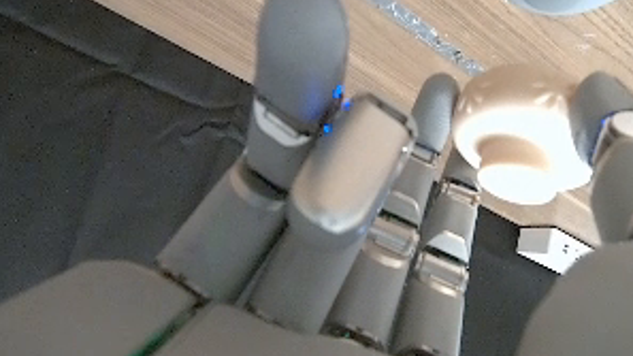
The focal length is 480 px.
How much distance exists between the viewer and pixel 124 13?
52.1 centimetres

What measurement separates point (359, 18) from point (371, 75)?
85 millimetres

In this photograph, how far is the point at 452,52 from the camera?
38.8 cm

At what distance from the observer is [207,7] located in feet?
1.501

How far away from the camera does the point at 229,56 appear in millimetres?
533

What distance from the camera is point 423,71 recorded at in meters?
0.432

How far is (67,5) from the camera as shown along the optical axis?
1.667 feet

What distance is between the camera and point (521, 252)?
0.800 meters

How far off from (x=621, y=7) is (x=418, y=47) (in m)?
0.157

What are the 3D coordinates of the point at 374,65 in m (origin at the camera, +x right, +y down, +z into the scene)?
(0.057, -0.096, 0.451)

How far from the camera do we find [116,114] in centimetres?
51.8

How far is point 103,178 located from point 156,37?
14.5 centimetres

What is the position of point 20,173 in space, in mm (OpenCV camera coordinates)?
(-259, -1, 477)

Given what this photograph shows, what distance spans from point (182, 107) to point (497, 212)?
1.619 ft

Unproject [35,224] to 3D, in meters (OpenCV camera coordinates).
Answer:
(-0.249, 0.042, 0.477)

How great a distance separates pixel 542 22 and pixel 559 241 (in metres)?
0.533

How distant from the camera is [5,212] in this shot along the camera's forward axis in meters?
0.468

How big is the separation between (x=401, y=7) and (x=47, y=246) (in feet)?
1.224
